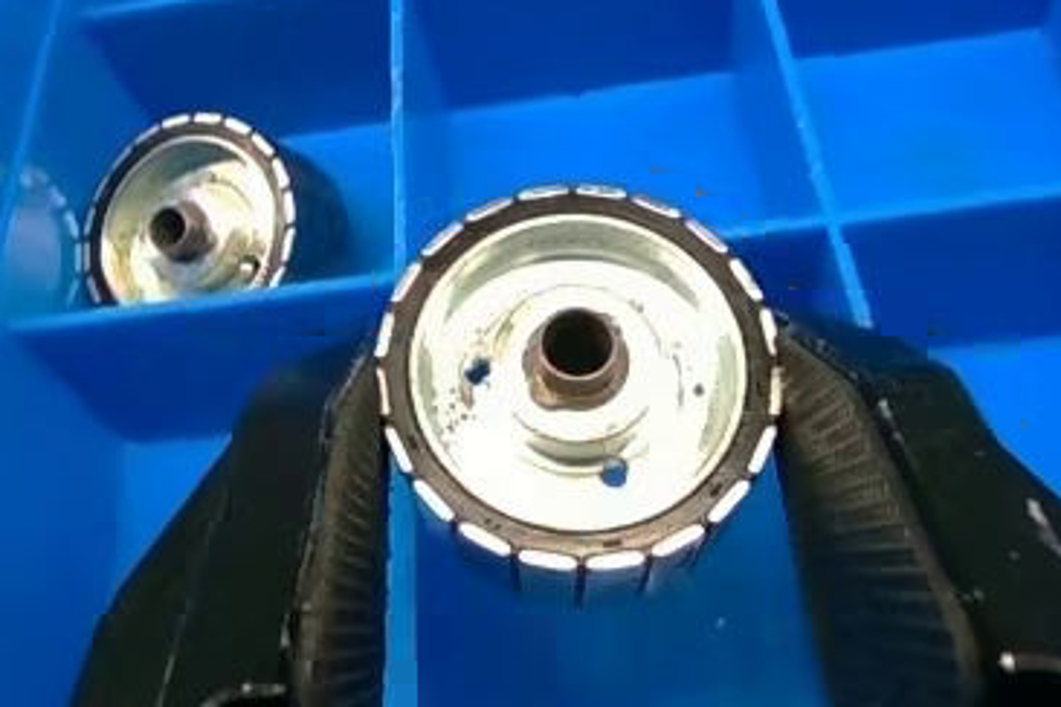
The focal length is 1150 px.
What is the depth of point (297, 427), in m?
0.088
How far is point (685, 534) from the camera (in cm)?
9.7
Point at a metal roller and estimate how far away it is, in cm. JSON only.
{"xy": [575, 369], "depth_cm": 11.1}
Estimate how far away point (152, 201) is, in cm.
16.1
